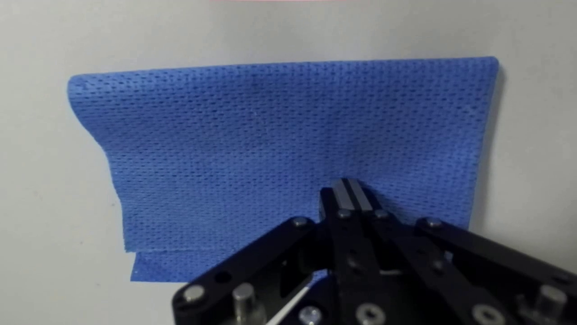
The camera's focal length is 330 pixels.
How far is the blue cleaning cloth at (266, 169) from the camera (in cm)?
17.0
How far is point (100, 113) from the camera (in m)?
0.161
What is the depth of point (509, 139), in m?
0.167
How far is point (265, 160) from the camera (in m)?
0.169
